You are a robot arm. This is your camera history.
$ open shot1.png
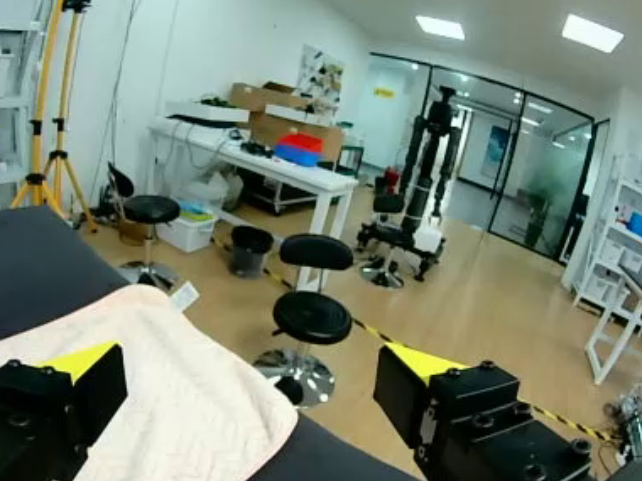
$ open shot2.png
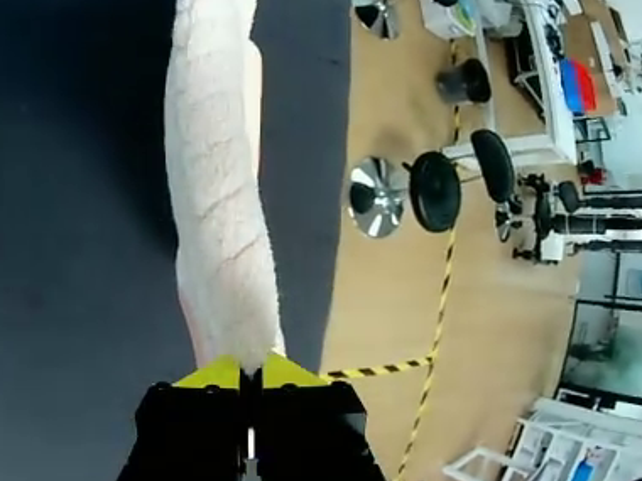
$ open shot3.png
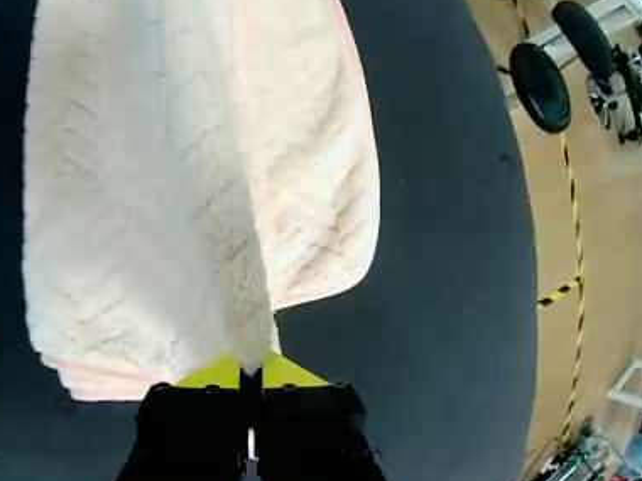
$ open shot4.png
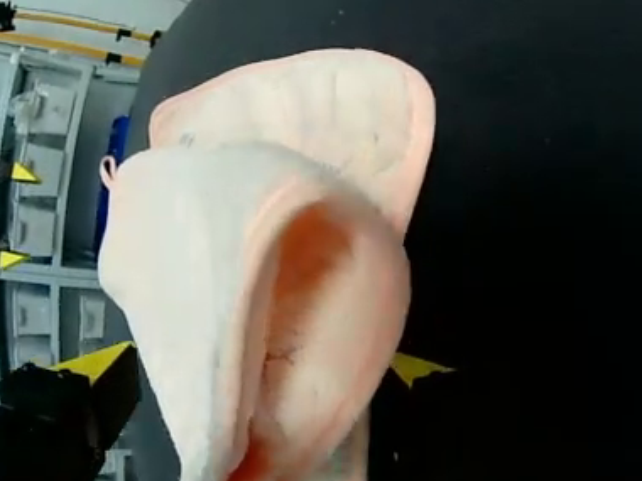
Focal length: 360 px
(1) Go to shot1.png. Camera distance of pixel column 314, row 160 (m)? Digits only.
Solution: 2.04
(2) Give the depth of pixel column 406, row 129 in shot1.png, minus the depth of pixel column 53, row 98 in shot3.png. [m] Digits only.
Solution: 4.39
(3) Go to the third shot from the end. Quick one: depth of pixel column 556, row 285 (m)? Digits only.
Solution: 2.99
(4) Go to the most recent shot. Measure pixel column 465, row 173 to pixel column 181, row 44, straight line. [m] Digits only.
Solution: 0.41
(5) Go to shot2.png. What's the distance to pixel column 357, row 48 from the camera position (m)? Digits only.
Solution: 1.45
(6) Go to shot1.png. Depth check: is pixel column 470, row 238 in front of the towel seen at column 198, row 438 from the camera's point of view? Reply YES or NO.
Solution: NO.
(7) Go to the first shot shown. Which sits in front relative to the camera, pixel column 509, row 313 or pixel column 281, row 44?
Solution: pixel column 509, row 313
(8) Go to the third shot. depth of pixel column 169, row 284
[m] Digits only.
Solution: 0.17
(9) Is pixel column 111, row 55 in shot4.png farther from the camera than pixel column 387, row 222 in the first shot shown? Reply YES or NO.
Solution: NO.
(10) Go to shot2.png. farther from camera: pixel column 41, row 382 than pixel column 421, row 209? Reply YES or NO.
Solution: NO.
